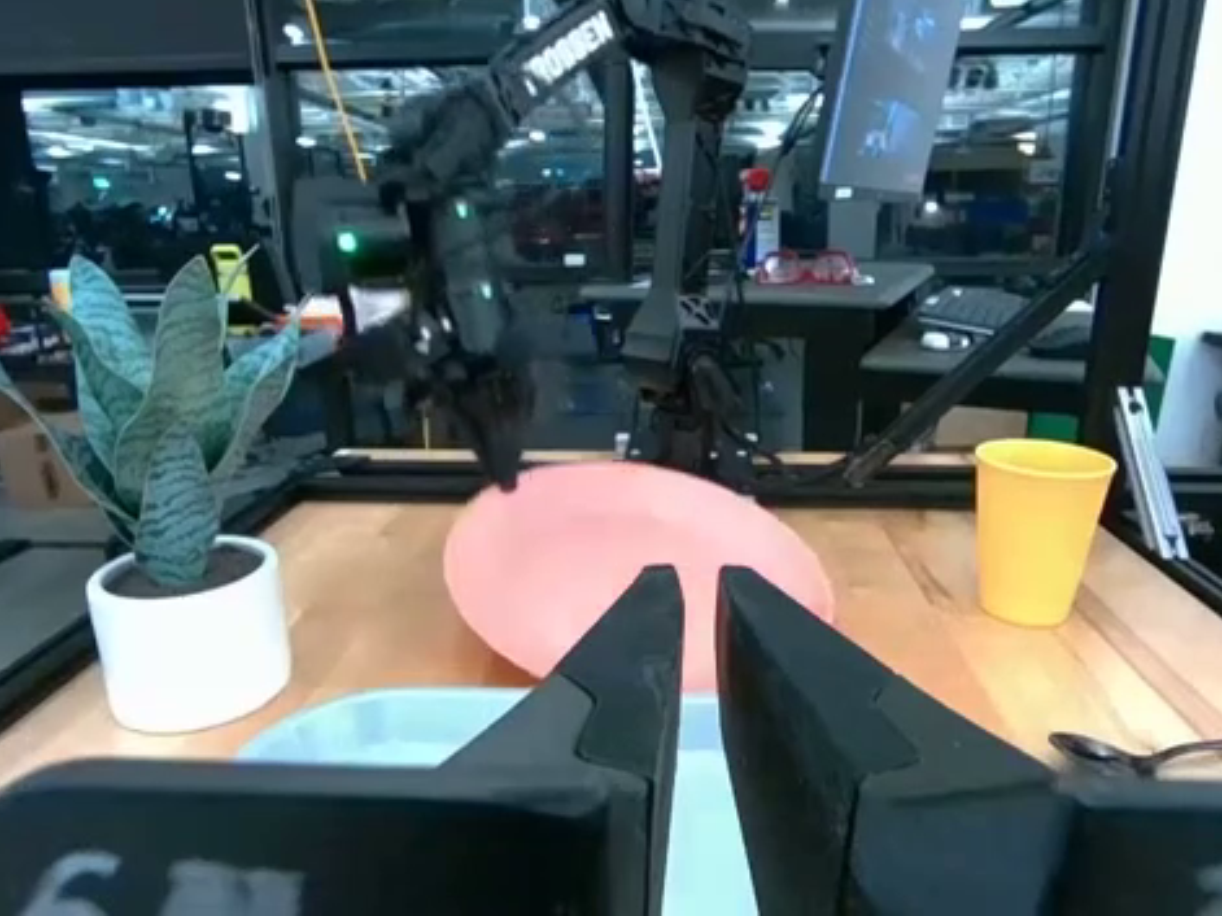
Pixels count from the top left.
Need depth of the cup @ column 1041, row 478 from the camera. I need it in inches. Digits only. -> 20.1
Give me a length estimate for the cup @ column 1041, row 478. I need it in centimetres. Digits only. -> 12.5
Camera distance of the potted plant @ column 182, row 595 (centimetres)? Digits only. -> 44.7
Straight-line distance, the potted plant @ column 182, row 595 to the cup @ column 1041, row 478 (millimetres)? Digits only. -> 498
